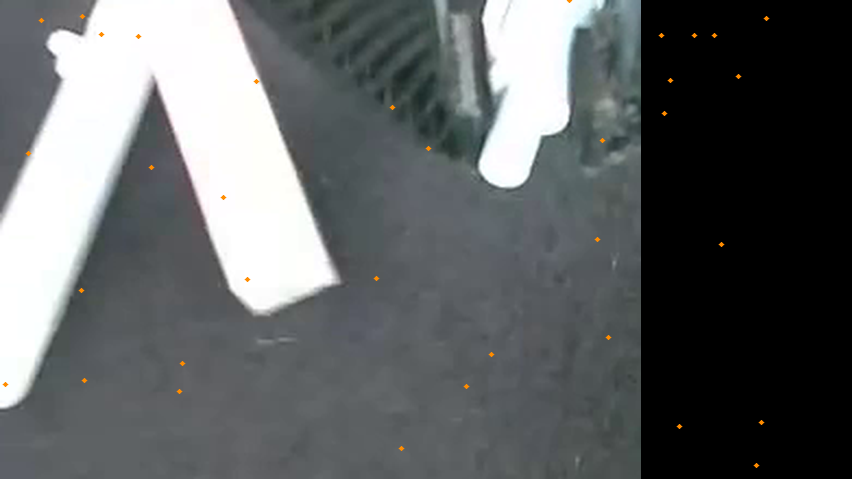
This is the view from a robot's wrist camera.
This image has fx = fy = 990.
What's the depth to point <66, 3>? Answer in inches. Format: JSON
{"answer_in": 8.4}
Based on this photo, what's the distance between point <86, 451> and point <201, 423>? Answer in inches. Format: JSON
{"answer_in": 0.8}
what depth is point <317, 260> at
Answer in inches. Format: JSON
{"answer_in": 7.1}
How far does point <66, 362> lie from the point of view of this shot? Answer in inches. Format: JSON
{"answer_in": 7.5}
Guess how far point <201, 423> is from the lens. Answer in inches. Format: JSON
{"answer_in": 7.2}
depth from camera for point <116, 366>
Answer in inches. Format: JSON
{"answer_in": 7.5}
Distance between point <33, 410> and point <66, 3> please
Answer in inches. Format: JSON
{"answer_in": 3.3}
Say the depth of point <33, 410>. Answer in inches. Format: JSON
{"answer_in": 7.5}
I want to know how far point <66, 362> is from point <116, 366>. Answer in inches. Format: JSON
{"answer_in": 0.4}
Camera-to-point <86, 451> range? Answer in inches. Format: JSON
{"answer_in": 7.3}
